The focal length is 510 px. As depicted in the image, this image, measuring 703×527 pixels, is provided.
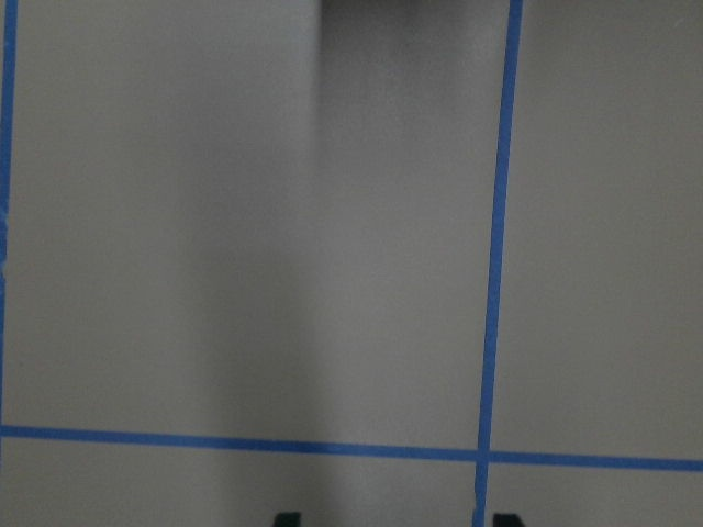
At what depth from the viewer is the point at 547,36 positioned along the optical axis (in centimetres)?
40.2

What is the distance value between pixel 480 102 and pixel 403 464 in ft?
0.981

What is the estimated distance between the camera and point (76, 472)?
417mm

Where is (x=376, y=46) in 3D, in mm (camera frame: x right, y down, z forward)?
(19, -171, 404)

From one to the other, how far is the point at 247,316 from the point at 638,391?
12.70 inches

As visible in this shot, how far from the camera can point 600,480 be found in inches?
16.31

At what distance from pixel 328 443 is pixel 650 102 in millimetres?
376

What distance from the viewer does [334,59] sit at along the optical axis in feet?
1.326

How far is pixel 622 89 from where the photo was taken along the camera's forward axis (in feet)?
1.322

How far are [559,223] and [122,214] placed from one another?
35.1cm

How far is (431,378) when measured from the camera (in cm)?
41.2

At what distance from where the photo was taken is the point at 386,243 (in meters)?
0.408

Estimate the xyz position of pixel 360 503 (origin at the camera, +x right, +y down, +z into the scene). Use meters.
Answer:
(0.007, 0.198, 0.416)

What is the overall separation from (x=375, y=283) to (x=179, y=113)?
0.208 metres

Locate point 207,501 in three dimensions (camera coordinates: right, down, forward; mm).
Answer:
(-120, 197, 417)

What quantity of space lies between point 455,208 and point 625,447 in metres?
0.240

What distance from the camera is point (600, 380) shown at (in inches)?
16.18

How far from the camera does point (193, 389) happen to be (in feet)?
1.357
